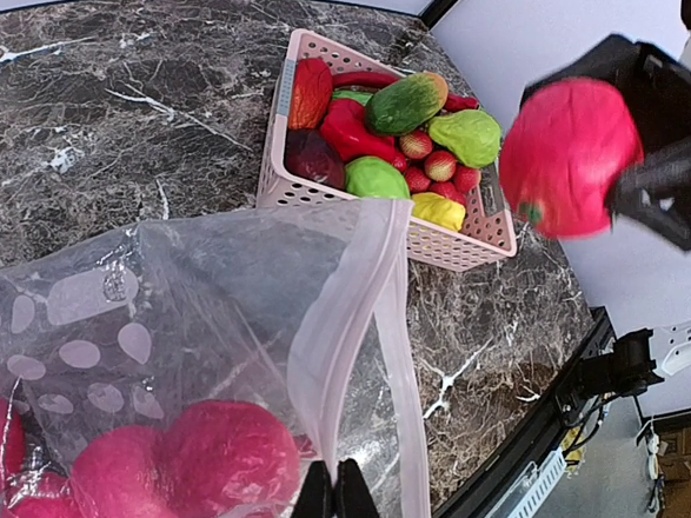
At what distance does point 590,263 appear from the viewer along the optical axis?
70.5 centimetres

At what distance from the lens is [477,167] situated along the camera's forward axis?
45.5 cm

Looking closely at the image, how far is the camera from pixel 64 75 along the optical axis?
0.314 m

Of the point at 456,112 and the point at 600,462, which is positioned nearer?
the point at 456,112

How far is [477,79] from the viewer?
77.6 cm

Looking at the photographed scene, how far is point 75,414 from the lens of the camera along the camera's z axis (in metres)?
0.213

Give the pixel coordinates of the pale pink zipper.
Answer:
[347, 319]

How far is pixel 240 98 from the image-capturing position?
41.9 centimetres

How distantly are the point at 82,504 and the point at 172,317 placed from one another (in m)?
0.151

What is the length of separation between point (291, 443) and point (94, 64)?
1.353 feet

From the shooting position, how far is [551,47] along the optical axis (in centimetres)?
63.5

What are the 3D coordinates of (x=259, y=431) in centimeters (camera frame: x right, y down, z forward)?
(-3.9, 8.0, 17.4)

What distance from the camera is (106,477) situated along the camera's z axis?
16.3 cm

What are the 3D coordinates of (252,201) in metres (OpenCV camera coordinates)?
(-0.089, -0.055, 0.380)

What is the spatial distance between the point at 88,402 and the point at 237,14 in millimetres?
499

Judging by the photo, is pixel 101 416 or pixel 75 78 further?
pixel 75 78

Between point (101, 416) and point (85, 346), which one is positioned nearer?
point (101, 416)

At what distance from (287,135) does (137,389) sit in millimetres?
248
